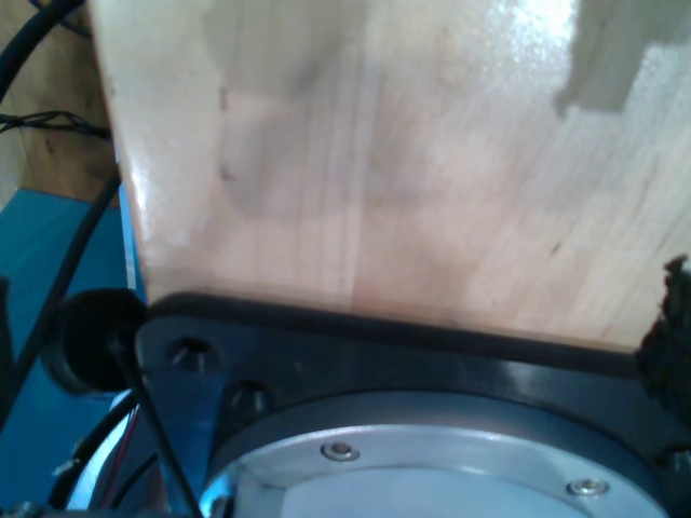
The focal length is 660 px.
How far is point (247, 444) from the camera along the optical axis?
0.144m

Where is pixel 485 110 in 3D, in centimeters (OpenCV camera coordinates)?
(2.2, -2.4, 10.2)

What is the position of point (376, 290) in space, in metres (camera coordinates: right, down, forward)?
(0.007, 0.006, 0.132)

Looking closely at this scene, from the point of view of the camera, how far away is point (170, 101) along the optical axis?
0.107 metres

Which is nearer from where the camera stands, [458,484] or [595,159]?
[595,159]

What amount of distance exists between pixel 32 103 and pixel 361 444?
3.974ft

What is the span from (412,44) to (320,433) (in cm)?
8.1

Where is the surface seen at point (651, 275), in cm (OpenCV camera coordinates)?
(5.7, 0.2, 12.1)

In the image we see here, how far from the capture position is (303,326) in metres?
0.136

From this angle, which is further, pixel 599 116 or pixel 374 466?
pixel 374 466

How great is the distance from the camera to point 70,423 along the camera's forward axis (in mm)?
1046

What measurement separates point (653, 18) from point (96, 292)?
0.415ft

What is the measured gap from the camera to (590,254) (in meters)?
0.120

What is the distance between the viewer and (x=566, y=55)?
0.095 meters

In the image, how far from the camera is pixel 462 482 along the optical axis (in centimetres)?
13.7

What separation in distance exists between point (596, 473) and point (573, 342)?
1.12 inches

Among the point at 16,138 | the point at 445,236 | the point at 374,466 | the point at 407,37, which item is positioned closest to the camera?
the point at 407,37

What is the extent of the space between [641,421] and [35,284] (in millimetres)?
1156

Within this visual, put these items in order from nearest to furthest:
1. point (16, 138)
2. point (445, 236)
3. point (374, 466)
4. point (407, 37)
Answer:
point (407, 37), point (445, 236), point (374, 466), point (16, 138)

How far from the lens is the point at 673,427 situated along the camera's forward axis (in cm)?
14.3

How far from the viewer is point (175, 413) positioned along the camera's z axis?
0.528ft

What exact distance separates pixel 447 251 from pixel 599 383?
0.146 feet

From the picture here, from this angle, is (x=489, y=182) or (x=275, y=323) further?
(x=275, y=323)
